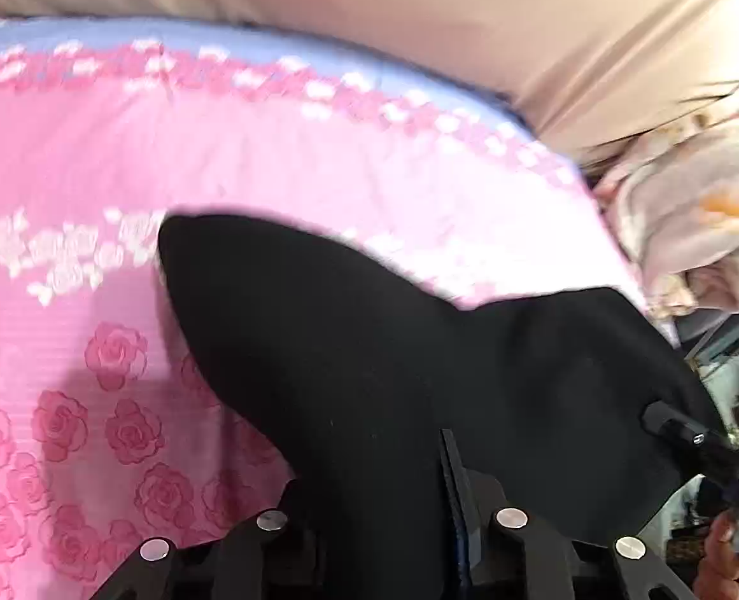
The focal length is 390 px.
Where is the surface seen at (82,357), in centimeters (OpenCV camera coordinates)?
(-14.2, 2.3, 15.4)

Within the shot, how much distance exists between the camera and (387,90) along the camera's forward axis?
471 mm

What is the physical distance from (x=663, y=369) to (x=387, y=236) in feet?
0.728

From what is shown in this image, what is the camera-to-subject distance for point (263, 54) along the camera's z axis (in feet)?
1.306

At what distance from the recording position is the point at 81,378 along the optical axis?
0.149 metres

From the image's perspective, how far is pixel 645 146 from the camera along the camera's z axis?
556 mm

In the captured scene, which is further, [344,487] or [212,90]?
[212,90]

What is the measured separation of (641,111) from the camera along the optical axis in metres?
0.534

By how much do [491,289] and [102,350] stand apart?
29.2cm

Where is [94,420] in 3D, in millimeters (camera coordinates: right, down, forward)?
(-128, 50, 142)

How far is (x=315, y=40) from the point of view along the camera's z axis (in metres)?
0.453

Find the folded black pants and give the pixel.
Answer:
(394, 352)

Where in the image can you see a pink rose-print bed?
(12, 187)

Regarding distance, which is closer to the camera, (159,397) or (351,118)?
(159,397)

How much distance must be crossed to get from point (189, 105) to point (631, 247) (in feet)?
2.315

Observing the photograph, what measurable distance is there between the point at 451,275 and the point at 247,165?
183 millimetres

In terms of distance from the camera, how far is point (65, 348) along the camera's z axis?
0.152 m

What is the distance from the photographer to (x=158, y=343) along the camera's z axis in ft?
0.587

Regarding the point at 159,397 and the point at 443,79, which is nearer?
the point at 159,397
